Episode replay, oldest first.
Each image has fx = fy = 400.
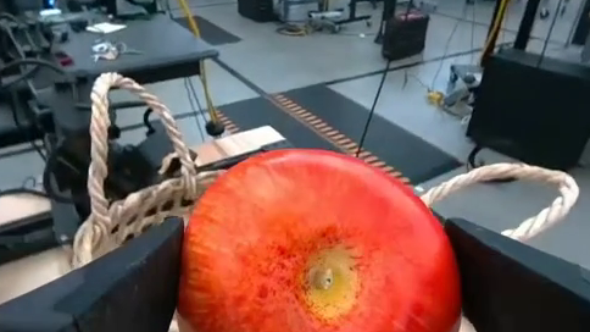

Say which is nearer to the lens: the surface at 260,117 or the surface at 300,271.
the surface at 300,271

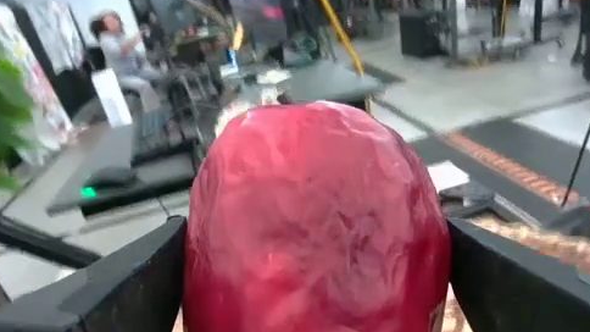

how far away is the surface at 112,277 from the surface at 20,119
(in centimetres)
38.3 cm

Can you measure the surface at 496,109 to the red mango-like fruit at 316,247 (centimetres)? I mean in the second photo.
358.0 cm

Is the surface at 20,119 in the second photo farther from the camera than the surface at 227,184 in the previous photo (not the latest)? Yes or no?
yes

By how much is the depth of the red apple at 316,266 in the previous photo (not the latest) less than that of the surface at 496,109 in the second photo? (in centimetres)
314.1 cm

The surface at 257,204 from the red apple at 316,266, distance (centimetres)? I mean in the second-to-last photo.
1.9 cm

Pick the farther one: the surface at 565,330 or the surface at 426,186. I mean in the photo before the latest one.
the surface at 426,186

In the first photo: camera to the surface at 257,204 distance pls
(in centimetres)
9.1 cm

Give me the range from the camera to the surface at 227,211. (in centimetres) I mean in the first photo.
9.2 cm

